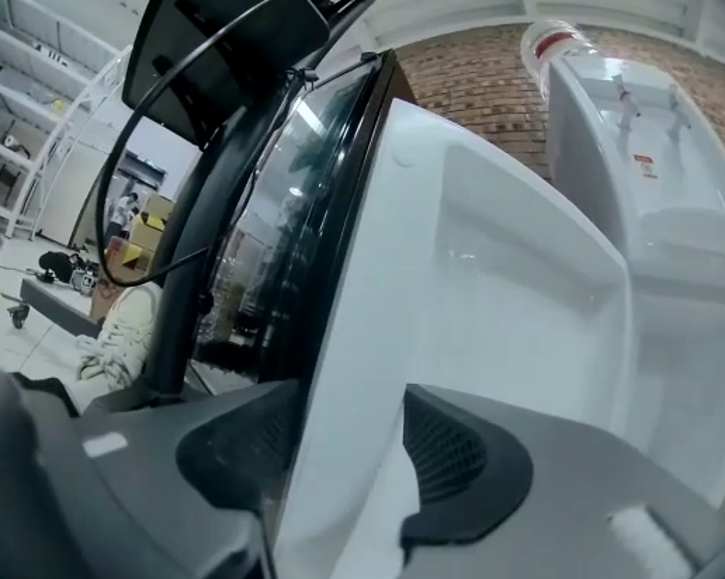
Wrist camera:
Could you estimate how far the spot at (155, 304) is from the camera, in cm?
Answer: 22.1
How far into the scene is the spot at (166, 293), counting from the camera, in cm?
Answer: 19.0
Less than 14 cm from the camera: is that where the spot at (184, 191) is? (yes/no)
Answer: No
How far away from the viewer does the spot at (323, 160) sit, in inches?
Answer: 13.7
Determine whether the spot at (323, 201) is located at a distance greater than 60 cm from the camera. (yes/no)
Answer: No
